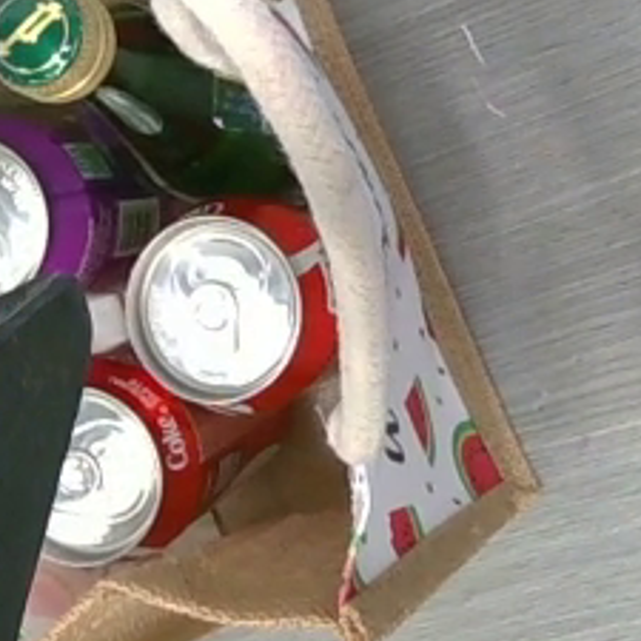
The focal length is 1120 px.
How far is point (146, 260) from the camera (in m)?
0.325
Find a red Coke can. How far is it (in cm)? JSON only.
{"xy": [229, 294], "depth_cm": 31.8}
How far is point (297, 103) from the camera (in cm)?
17.8
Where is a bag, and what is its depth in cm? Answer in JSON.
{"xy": [388, 531], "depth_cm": 30.5}
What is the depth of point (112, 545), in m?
0.325
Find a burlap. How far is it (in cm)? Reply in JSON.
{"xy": [269, 574], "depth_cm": 30.6}
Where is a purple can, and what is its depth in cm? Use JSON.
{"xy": [21, 200], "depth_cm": 33.6}
